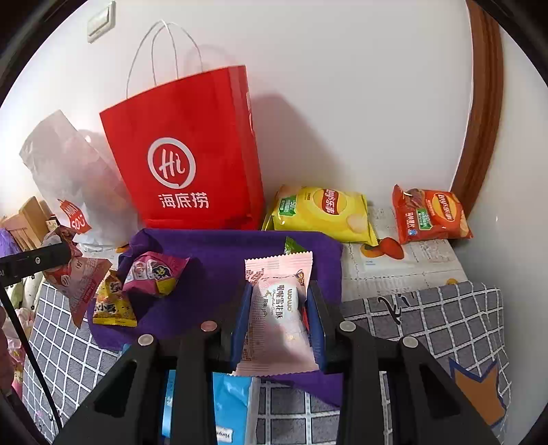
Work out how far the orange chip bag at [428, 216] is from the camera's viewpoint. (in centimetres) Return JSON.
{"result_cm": 32.5}
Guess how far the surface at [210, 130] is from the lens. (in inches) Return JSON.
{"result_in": 8.9}
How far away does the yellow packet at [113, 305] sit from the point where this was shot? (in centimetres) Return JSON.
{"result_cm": 21.2}
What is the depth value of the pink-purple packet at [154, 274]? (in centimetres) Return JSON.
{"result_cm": 23.8}
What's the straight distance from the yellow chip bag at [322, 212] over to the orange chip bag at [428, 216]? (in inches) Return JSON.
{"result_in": 8.3}
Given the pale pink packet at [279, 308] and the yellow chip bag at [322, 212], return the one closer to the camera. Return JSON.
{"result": "pale pink packet"}
